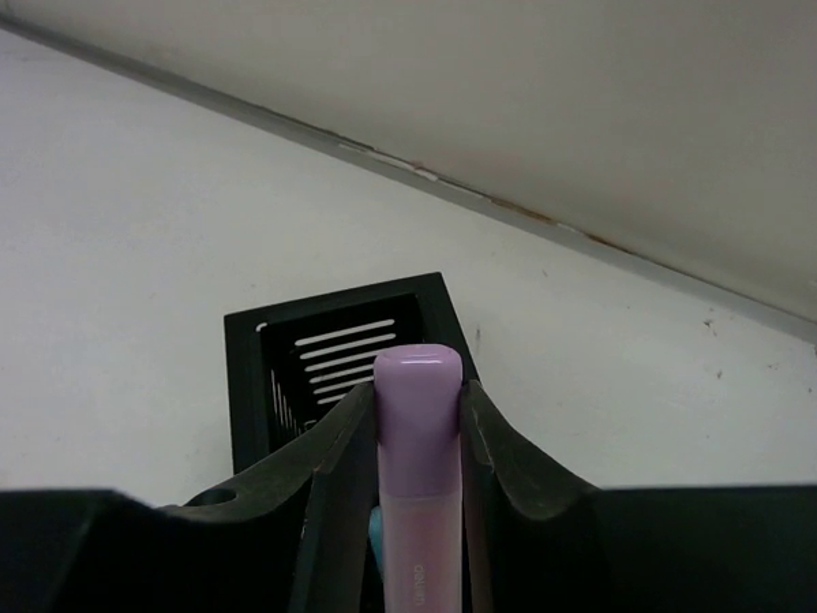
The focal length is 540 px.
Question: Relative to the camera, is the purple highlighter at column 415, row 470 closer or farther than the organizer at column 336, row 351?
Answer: closer

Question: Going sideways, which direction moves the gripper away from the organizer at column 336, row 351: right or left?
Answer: right

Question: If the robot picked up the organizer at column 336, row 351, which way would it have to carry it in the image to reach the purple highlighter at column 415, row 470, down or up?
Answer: down

